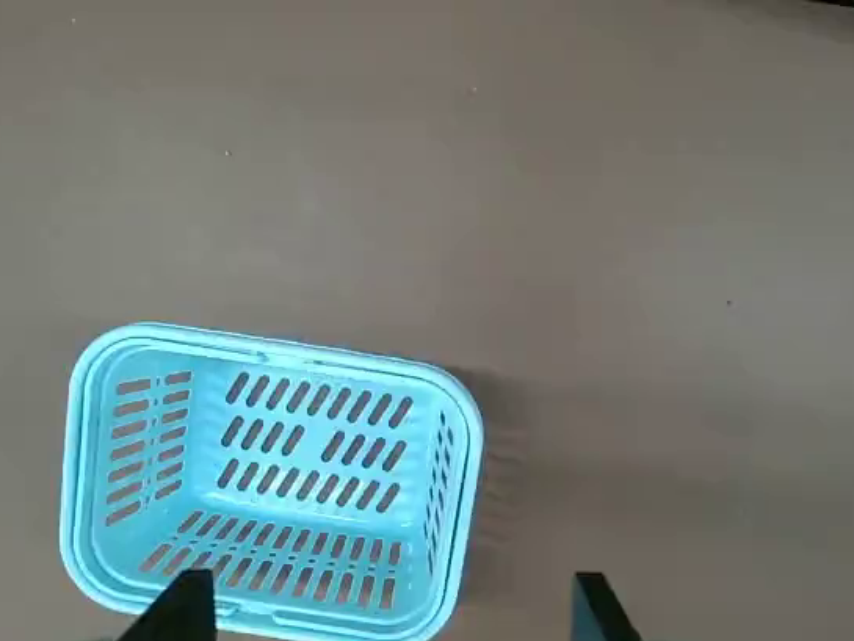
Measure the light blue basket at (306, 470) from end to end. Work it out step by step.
Physical span ≈ 31.9 cm
Edges: (64, 456), (468, 518)
Apparent span = sqrt((468 - 64)^2 + (518 - 456)^2) = 409 px
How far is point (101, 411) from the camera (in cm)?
48.4
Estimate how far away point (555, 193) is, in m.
0.61
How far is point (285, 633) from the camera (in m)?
0.48
